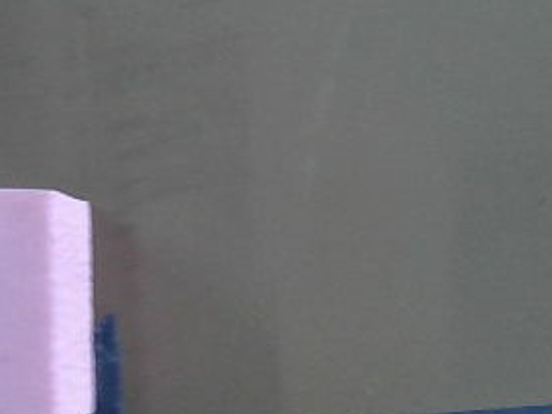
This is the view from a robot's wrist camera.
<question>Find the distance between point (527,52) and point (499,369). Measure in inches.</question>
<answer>Just about 3.7in.</answer>
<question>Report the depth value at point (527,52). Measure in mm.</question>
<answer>277mm or so.</answer>
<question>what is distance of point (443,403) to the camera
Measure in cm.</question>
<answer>Point (443,403) sits about 27.1cm away.</answer>
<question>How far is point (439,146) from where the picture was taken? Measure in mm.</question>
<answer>Close to 274mm.</answer>
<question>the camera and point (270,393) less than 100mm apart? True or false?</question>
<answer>False.</answer>
